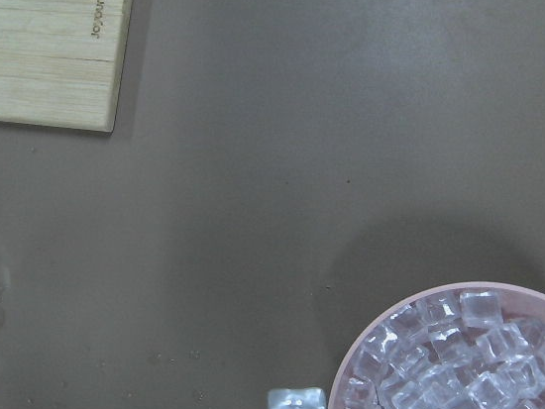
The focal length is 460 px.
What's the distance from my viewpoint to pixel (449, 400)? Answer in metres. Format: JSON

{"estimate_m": 0.327}

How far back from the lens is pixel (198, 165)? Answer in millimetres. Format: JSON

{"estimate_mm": 428}

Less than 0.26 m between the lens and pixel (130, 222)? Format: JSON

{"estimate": false}

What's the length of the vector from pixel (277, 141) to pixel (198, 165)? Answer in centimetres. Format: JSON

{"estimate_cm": 7.8}

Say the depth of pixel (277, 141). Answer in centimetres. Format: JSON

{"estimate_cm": 42.0}

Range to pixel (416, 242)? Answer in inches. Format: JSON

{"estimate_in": 15.7}

